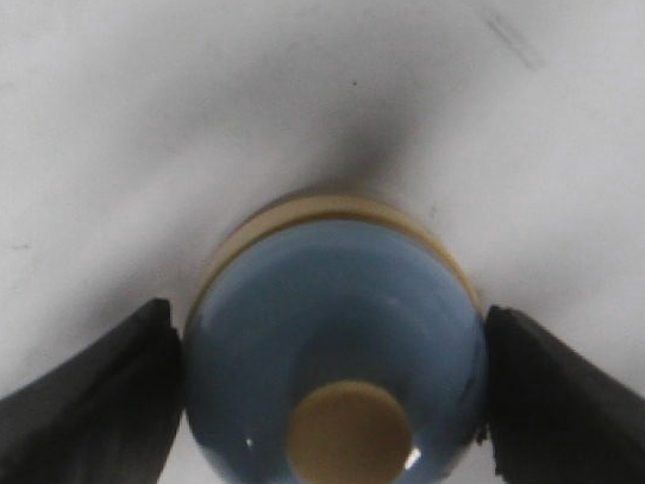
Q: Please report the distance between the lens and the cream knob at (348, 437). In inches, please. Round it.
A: Estimated at 4 inches.
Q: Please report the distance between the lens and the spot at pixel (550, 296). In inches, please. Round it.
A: Estimated at 5 inches.
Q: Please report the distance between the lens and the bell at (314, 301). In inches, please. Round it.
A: Estimated at 4 inches.
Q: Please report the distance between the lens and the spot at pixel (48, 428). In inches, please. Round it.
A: Estimated at 3 inches.
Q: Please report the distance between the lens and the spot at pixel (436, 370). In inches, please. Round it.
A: Estimated at 4 inches.
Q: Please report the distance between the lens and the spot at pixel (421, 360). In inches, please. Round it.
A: Estimated at 4 inches.
